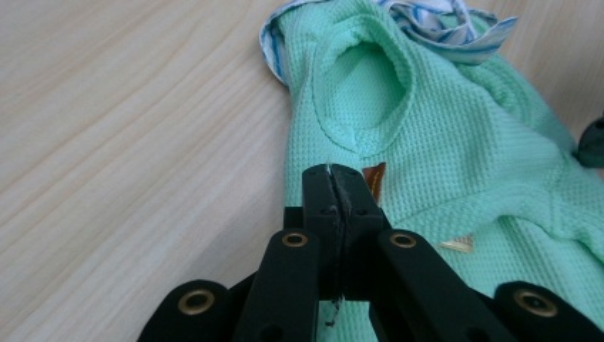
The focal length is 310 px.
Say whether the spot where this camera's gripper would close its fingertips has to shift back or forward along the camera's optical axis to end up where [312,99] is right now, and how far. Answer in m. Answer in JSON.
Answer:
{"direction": "forward", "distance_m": 0.029}

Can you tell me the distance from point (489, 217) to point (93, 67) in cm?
21.3

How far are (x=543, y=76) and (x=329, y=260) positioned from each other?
0.201 metres

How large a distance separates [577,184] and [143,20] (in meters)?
0.251

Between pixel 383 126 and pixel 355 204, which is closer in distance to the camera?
pixel 355 204

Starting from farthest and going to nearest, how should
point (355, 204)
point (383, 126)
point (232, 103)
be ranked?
point (232, 103)
point (383, 126)
point (355, 204)

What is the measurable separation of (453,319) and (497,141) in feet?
0.309

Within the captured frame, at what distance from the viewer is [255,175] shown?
0.502 feet

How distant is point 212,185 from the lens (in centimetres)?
15.0

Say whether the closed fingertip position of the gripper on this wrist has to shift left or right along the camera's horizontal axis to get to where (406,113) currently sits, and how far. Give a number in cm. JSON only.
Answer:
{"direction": "right", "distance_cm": 3.8}

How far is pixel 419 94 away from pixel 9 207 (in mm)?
195

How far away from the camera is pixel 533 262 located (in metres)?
0.129

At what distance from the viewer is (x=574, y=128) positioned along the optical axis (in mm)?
177

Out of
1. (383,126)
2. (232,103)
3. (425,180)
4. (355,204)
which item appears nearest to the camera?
(355,204)

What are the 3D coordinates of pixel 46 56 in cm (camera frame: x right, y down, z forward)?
(-14.6, -6.6, 17.5)

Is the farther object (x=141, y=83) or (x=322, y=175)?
(x=141, y=83)

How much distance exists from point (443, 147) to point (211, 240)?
10.9 centimetres

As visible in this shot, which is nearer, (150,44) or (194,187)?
(194,187)

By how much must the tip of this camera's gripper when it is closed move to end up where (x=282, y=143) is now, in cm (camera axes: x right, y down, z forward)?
(-2.0, -2.2, 4.8)

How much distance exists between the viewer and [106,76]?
0.565 ft

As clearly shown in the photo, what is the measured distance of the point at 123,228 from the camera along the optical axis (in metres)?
0.139

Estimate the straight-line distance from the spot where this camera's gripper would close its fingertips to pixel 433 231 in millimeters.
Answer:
43

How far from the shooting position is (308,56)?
0.503ft

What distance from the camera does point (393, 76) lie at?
0.163 meters

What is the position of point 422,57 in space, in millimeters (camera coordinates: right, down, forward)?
(56, -53, 142)

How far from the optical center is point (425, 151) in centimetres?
13.3

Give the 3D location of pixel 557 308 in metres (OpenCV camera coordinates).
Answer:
(0.045, 0.024, 0.054)
